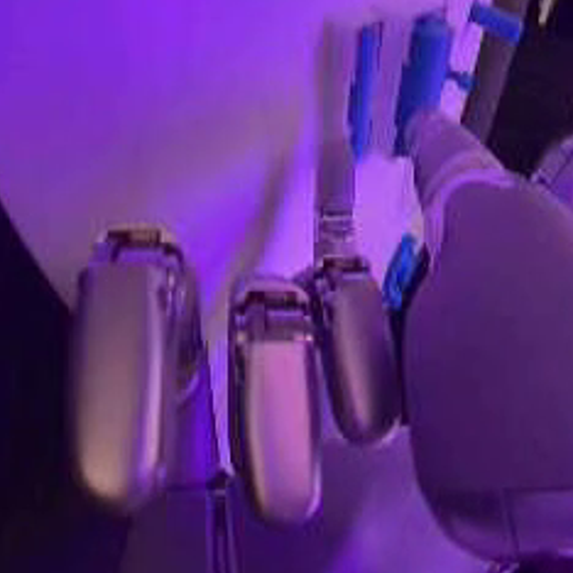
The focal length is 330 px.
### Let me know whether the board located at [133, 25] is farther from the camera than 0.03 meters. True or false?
true

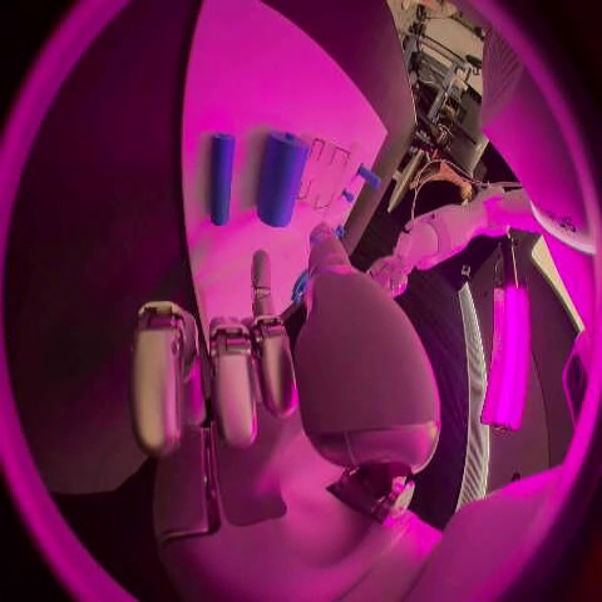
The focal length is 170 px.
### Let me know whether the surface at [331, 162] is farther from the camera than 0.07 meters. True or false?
true

